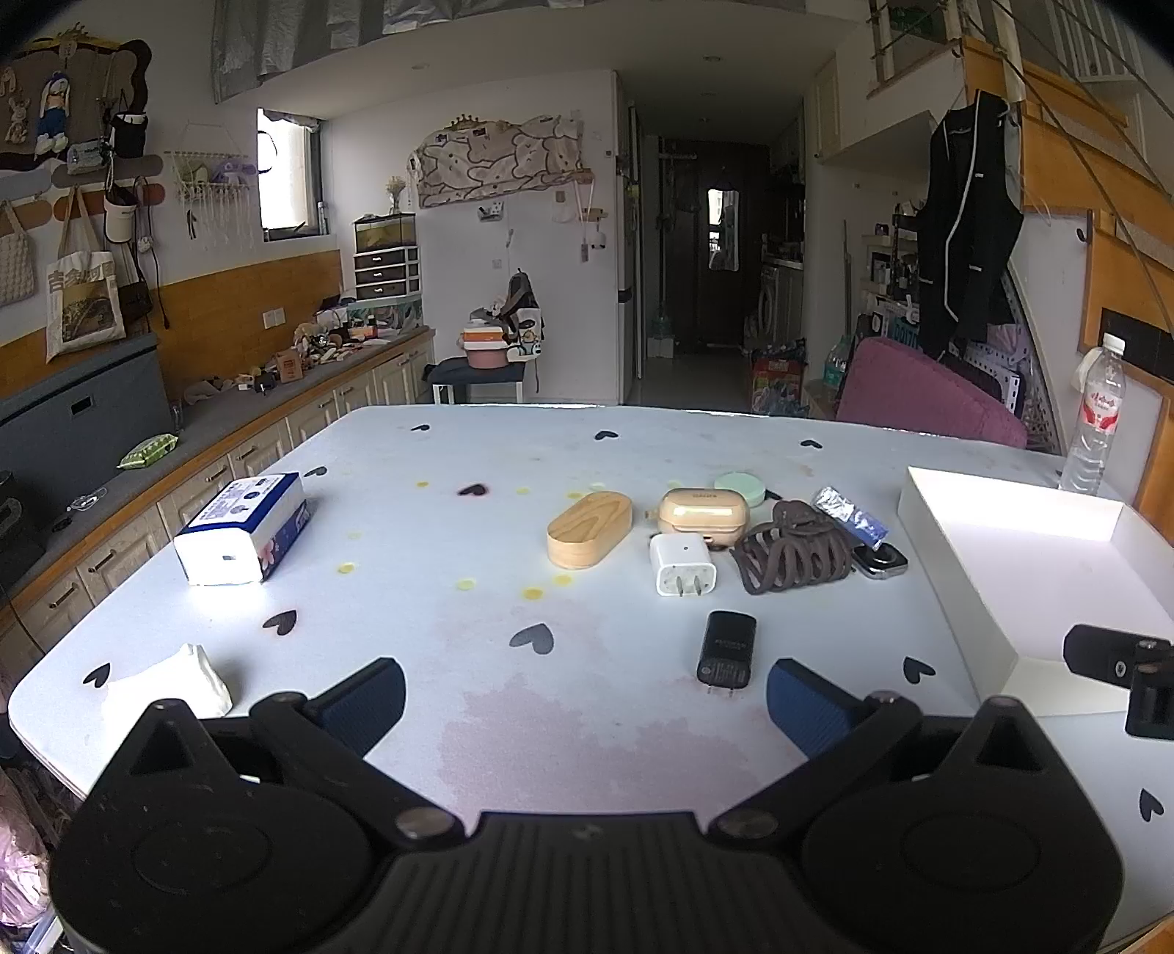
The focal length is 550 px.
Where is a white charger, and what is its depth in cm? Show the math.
Location: (682, 563)
Edge pixels: (651, 565), (715, 565)
Size in pixels = 715 - 651 = 64 px
Real size ≈ 4.4 cm
Depth = focal length × real size / size in pixels = 550 × 4.4 / 64 = 37.8 cm
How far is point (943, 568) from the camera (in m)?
0.35
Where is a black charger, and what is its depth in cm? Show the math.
Location: (727, 649)
Edge pixels: (702, 645), (753, 655)
Size in pixels = √((753 - 702)² + (655 - 645)²) = 52 px
Real size ≈ 3.0 cm
Depth = focal length × real size / size in pixels = 550 × 3.0 / 52 = 31.7 cm
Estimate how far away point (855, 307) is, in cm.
224.9
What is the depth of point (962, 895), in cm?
3.9
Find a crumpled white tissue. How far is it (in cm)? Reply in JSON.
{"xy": [173, 683], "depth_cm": 25.7}
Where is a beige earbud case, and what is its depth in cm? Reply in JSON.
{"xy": [705, 509], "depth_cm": 42.0}
